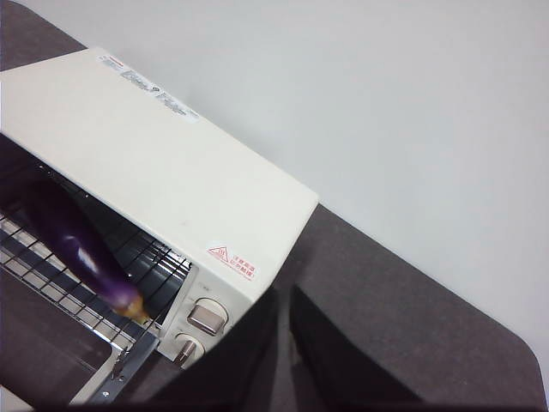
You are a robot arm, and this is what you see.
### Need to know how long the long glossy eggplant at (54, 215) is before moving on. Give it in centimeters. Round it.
~19cm

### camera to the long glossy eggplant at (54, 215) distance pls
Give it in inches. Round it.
~16in

